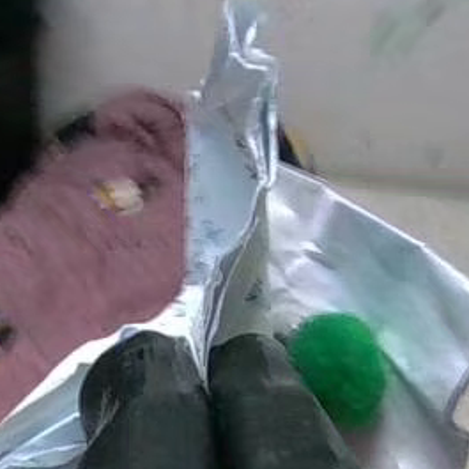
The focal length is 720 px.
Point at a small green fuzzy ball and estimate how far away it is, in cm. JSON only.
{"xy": [333, 347], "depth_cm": 11.4}
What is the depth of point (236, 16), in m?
0.098
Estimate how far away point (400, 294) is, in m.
0.116
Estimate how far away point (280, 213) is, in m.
0.123
